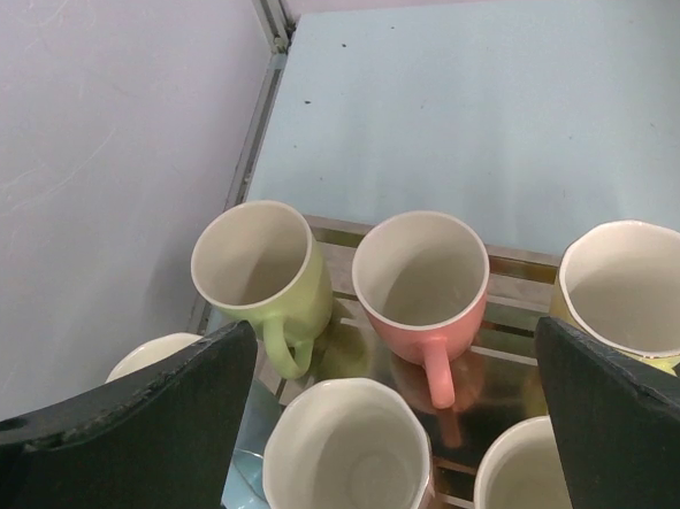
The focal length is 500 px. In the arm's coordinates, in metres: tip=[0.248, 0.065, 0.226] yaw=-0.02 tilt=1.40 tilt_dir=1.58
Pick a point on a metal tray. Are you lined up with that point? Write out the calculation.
Metal tray: at (494, 373)
Where the gripper would land if lowered straight down: (444, 456)
Gap right in the image ≈ 0.039 m
Gap up in the image ≈ 0.056 m
Image right, in the arm's axes = (cos(yaw), sin(yaw)) = (cos(-0.02), sin(-0.02)) = (1.000, -0.020)
Image up, in the arm's axes = (-sin(yaw), cos(yaw)) = (0.020, 1.000)
Move = gap right × image right + gap up × image up = 0.039 × (1.000, -0.020) + 0.056 × (0.020, 1.000) = (0.040, 0.055) m
New position = tip + move = (0.248, 0.065) + (0.040, 0.055) = (0.288, 0.120) m
Length of the move = √(0.040² + 0.055²) = 0.068 m
Lined up (within 0.02 m)? 0.068 ≥ 0.02, so no
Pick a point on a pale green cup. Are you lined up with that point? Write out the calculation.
Pale green cup: at (260, 276)
Where the gripper would land if lowered straight down: (444, 456)
Gap right in the image ≈ -0.134 m
Gap up in the image ≈ 0.127 m
Image right, in the arm's axes = (cos(yaw), sin(yaw)) = (cos(-0.02), sin(-0.02)) = (1.000, -0.020)
Image up, in the arm's axes = (-sin(yaw), cos(yaw)) = (0.020, 1.000)
Move = gap right × image right + gap up × image up = -0.134 × (1.000, -0.020) + 0.127 × (0.020, 1.000) = (-0.131, 0.130) m
New position = tip + move = (0.248, 0.065) + (-0.131, 0.130) = (0.117, 0.195) m
Length of the move = √((-0.131)² + 0.130²) = 0.185 m
Lined up (within 0.02 m)? 0.185 ≥ 0.02, so no
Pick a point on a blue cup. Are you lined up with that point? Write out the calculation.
Blue cup: at (243, 496)
Where the gripper would land if lowered straight down: (444, 456)
Gap right in the image ≈ -0.095 m
Gap up in the image ≈ -0.034 m
Image right, in the arm's axes = (cos(yaw), sin(yaw)) = (cos(-0.02), sin(-0.02)) = (1.000, -0.020)
Image up, in the arm's axes = (-sin(yaw), cos(yaw)) = (0.020, 1.000)
Move = gap right × image right + gap up × image up = -0.095 × (1.000, -0.020) + (-0.034) × (0.020, 1.000) = (-0.096, -0.032) m
New position = tip + move = (0.248, 0.065) + (-0.096, -0.032) = (0.152, 0.033) m
Length of the move = √((-0.096)² + (-0.032)²) = 0.101 m
Lined up (within 0.02 m)? 0.101 ≥ 0.02, so no
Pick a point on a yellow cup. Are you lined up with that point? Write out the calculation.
Yellow cup: at (640, 293)
Where the gripper would land if lowered straight down: (444, 456)
Gap right in the image ≈ 0.130 m
Gap up in the image ≈ 0.083 m
Image right, in the arm's axes = (cos(yaw), sin(yaw)) = (cos(-0.02), sin(-0.02)) = (1.000, -0.020)
Image up, in the arm's axes = (-sin(yaw), cos(yaw)) = (0.020, 1.000)
Move = gap right × image right + gap up × image up = 0.130 × (1.000, -0.020) + 0.083 × (0.020, 1.000) = (0.132, 0.080) m
New position = tip + move = (0.248, 0.065) + (0.132, 0.080) = (0.380, 0.145) m
Length of the move = √(0.132² + 0.080²) = 0.154 m
Lined up (within 0.02 m)? 0.154 ≥ 0.02, so no
